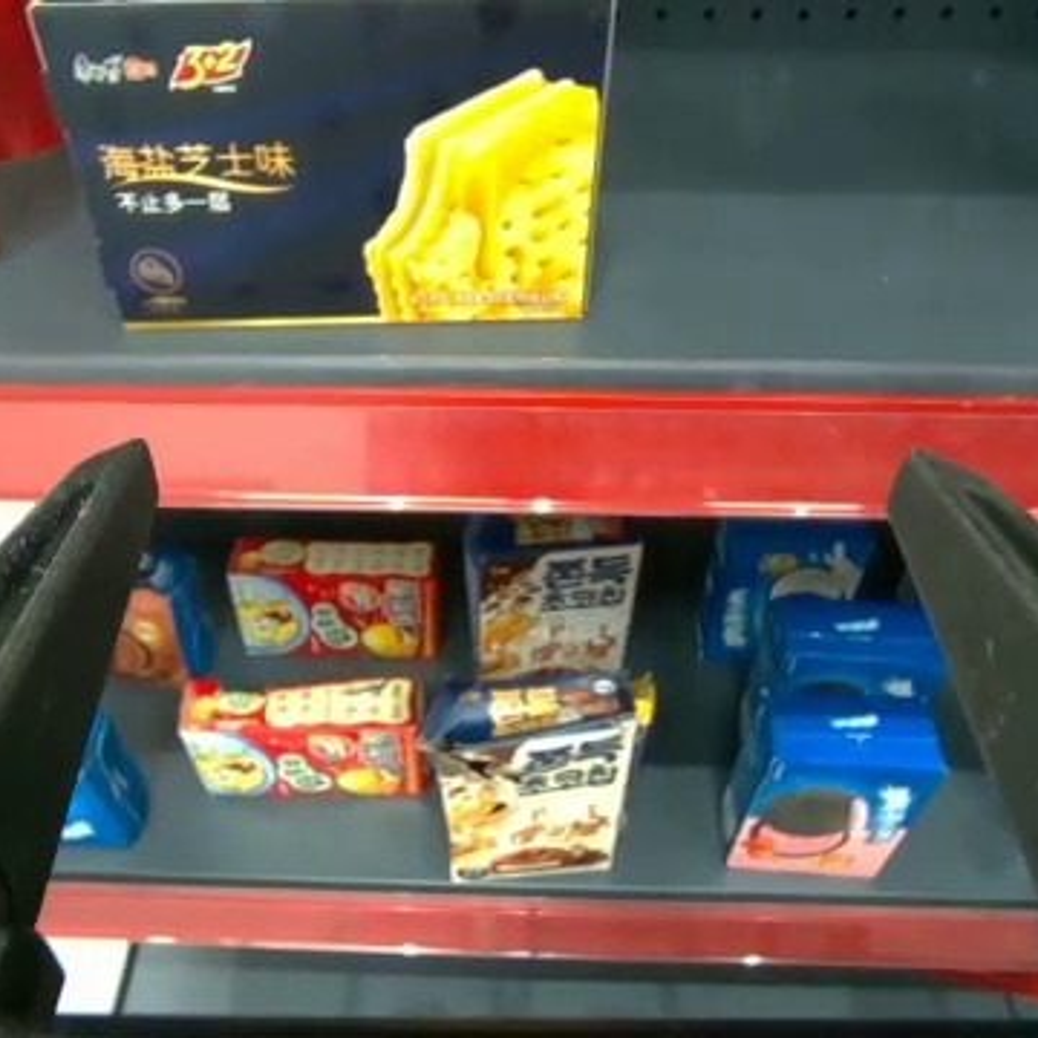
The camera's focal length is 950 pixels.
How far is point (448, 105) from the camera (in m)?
0.268
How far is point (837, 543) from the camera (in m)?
0.625
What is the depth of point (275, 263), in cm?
30.7
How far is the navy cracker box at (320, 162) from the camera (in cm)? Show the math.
Physical span ≈ 15.7 cm
Opposite edges: (76, 162), (598, 162)
Span in pixels = 598 − 76 = 522 px
Depth = focal length × physical span ÷ span in pixels = 950 × 15.7 ÷ 522 = 28.6 cm
